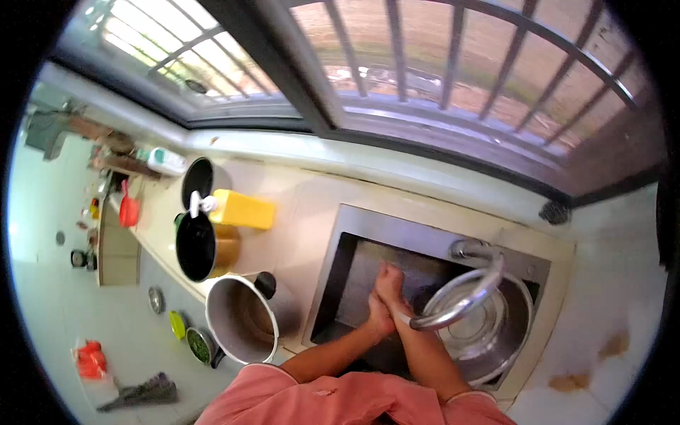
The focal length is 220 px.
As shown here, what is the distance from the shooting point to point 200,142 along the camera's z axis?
0.740m

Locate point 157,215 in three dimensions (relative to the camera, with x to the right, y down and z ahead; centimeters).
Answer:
(-100.9, -0.5, 87.0)

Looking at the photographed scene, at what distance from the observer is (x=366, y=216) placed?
58.2 centimetres

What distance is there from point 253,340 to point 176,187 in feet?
2.631

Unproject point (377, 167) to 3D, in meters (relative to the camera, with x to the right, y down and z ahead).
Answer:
(0.083, -0.114, 0.503)

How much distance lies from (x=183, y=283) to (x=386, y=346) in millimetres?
820

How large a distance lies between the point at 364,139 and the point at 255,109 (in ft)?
1.542

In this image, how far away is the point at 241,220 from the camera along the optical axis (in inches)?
19.97

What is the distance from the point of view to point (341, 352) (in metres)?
0.401

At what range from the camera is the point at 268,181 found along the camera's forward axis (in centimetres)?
66.8

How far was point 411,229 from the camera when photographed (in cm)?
55.5

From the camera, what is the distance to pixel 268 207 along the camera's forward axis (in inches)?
22.98

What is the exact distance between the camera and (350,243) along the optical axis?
0.761 meters

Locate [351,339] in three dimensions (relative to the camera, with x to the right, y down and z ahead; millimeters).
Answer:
(19, 278, 438)

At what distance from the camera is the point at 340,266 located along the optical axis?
772 mm
